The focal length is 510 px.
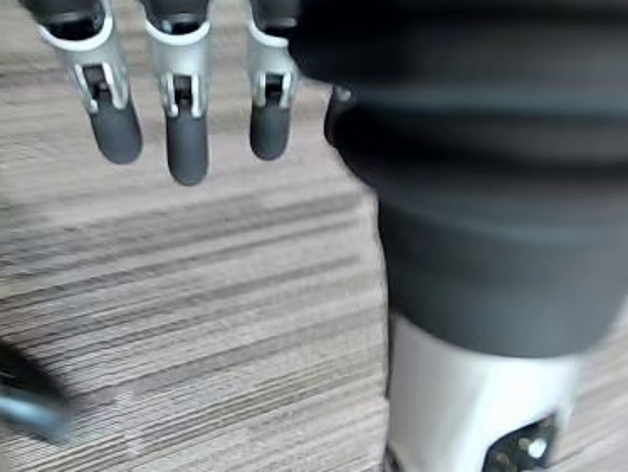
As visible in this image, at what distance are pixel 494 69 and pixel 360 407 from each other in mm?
781

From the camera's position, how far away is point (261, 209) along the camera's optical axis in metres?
0.66

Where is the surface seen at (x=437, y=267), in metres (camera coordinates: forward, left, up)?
(0.073, -0.017, -0.004)

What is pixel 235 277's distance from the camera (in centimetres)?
65.4

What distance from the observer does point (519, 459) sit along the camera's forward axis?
0.306ft

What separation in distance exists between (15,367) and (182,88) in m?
0.47

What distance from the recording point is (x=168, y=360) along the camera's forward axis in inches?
24.29

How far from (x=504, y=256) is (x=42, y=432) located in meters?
0.59

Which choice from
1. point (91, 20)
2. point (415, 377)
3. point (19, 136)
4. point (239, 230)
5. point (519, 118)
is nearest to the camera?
point (519, 118)

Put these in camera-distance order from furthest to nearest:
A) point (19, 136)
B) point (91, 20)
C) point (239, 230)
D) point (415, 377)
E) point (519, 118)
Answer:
point (239, 230)
point (19, 136)
point (91, 20)
point (415, 377)
point (519, 118)

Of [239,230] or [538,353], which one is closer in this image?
[538,353]

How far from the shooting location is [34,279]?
0.52m

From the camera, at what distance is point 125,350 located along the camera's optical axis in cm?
58.6

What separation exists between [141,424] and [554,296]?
63.1 centimetres

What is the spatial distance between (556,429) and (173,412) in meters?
0.61

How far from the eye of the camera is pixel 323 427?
0.75 m

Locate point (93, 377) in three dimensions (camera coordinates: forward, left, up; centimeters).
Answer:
(56.8, 26.2, -16.7)

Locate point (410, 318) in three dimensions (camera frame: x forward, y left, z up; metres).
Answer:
(0.080, -0.014, -0.013)

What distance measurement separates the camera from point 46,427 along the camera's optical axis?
0.51 meters

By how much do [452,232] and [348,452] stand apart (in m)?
0.79

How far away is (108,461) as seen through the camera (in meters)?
0.59

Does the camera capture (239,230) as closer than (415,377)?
No

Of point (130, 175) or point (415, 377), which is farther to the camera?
point (130, 175)
